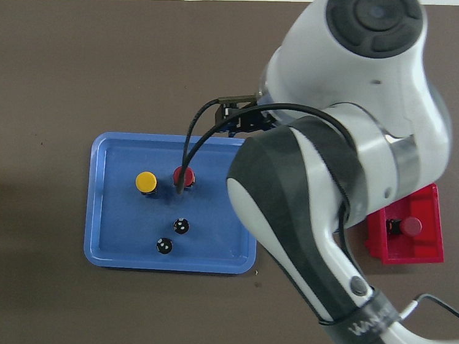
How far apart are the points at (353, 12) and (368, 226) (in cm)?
62.7
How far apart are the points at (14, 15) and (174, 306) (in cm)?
68.8
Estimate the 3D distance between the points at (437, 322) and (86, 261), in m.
0.698
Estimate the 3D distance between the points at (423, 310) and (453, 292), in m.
0.071
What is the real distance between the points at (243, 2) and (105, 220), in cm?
54.4
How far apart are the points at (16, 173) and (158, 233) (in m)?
0.313
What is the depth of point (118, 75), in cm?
88.5
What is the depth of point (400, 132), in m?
0.320
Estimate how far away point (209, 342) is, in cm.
81.8
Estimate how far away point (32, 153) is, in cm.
86.1
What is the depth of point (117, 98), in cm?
87.9
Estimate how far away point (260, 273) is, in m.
0.837
